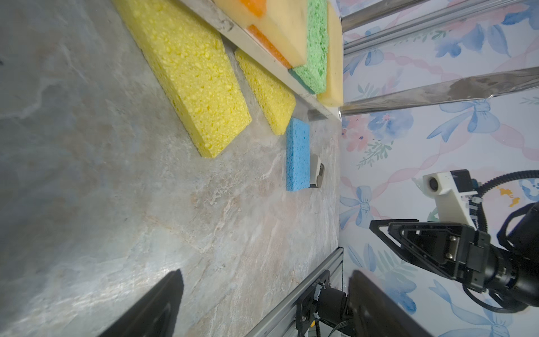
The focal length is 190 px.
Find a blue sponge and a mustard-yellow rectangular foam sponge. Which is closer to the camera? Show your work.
Blue sponge: pixel (298, 143), depth ~ 34.6 cm
Mustard-yellow rectangular foam sponge: pixel (182, 47), depth ~ 15.1 cm
Compare the depths: 15.1 < 34.6
Answer: mustard-yellow rectangular foam sponge
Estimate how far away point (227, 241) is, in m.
0.217
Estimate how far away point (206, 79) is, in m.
0.170
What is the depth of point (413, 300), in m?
0.583
